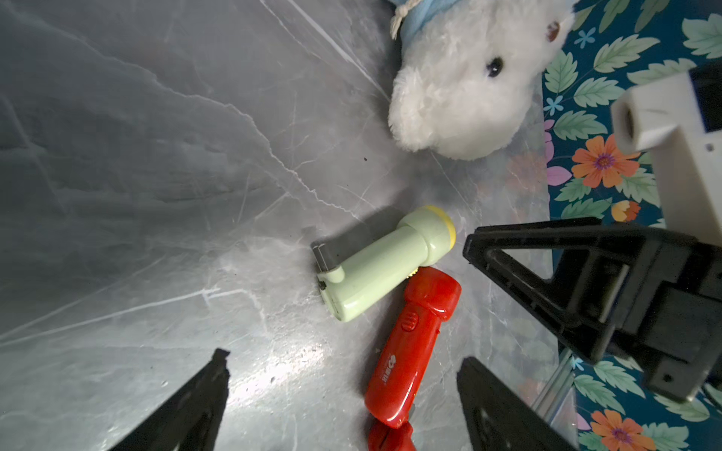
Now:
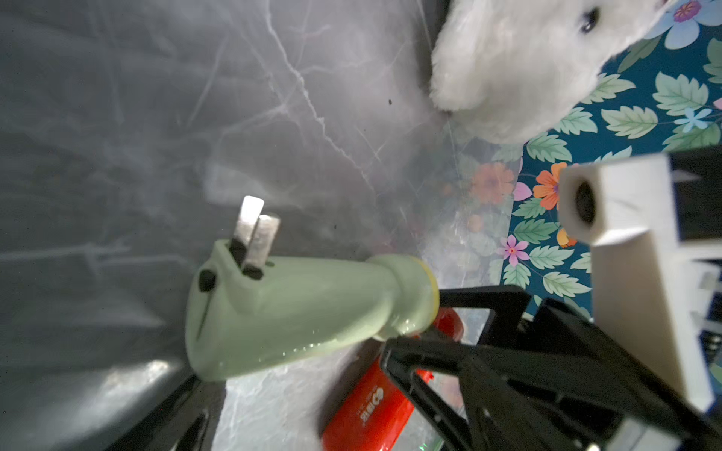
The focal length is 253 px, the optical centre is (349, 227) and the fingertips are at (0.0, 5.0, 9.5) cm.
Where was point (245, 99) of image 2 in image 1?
[265, 197]
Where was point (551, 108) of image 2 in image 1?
[489, 130]
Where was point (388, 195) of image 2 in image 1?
[379, 222]
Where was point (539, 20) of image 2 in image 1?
[454, 79]
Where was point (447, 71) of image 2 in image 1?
[401, 128]
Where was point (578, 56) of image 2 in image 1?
[495, 93]
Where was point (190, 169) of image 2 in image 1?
[241, 242]
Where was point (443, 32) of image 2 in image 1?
[391, 104]
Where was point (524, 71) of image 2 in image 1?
[458, 113]
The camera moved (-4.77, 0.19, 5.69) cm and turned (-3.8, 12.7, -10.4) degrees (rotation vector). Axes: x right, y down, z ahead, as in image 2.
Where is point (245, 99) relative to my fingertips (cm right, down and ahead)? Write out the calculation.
In image 1: (265, 197)
Lens distortion: small
Without the rotation = (265, 197) rotated by (3.8, -12.7, 10.4) degrees = (205, 154)
Disparity in y = 154 - 99 = 55 px
Pixels from centre = 154 - 227 = -73 px
Depth = (focal length * move down - pixels from centre * move ahead) / disparity = (253 * 0.19 - (-73) * 5.69) / 55 = (48.07 - (-415.37)) / 55 = 463.44 / 55 = 8.4 cm
Right of the camera ≈ -3.5 cm
Down from the camera ≈ -4.0 cm
Offset = (right, down, depth) - fingertips = (-3.5, -4.0, 8.4) - (0.0, 5.0, 9.5) = (-3.5, -9.0, -1.1) cm
Between the fingers? no
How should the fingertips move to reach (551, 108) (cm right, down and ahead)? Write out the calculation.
In image 1: (489, 130)
Lens distortion: small
Without the rotation = (489, 130) rotated by (3.8, -12.7, 10.4) degrees = (440, 141)
Disparity in x = 440 - 551 = -111 px
Pixels from centre = 440 - 349 = 91 px
Depth = (focal length * move right - pixels from centre * move ahead) / disparity = (253 * (-4.77) - 91 * 5.69) / (-111) = (-1206.81 - 517.79) / (-111) = -1724.6 / (-111) = 15.5 cm
Right of the camera ≈ 12.5 cm
Down from the camera ≈ -6.9 cm
Offset = (right, down, depth) - fingertips = (12.5, -6.9, 15.5) - (0.0, 5.0, 9.5) = (12.5, -11.9, 6.0) cm
Between the fingers? no
